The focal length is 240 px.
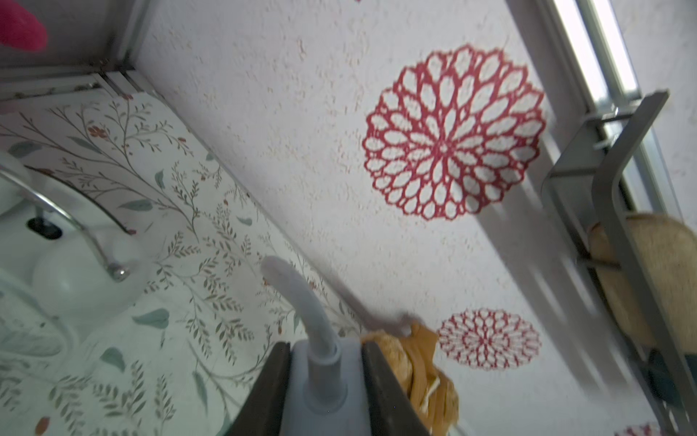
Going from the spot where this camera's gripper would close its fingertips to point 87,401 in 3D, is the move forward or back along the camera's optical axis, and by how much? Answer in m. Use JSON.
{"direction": "forward", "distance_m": 0.090}

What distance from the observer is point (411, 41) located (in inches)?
11.03

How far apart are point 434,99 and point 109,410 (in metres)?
0.42

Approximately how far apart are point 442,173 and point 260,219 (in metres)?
0.28

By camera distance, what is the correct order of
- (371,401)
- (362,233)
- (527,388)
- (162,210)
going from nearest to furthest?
(371,401) → (162,210) → (362,233) → (527,388)

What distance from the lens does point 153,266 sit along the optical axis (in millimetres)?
257

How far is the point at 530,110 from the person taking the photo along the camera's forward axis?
0.902ft

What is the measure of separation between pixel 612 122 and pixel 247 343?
42.7 cm

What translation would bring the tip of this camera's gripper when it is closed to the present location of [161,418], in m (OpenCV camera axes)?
(-0.146, 0.113, 0.115)

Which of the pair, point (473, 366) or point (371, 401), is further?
point (473, 366)

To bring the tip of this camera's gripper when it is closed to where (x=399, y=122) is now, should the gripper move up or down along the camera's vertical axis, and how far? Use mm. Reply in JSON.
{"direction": "up", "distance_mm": 167}

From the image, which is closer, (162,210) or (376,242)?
(162,210)

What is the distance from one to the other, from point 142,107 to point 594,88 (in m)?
0.51

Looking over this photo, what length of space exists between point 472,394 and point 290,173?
23.85 inches

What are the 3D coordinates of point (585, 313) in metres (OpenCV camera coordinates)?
(0.401, 0.143, 0.383)

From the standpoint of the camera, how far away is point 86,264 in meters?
0.13

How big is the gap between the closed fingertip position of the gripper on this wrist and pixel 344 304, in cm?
37.6

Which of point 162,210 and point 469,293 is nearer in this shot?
point 162,210

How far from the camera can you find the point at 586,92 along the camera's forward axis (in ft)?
0.77

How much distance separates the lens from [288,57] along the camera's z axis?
0.33 metres

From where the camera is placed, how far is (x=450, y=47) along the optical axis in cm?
27.0

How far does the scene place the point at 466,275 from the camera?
0.41 metres

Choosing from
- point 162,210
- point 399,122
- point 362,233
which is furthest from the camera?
point 362,233

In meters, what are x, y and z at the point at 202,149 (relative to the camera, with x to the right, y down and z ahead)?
(-0.196, -0.096, 0.373)

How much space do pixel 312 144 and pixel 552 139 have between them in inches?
11.90

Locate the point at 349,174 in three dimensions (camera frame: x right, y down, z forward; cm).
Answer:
(2.8, -6.1, 38.0)

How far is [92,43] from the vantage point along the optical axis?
11.62 inches
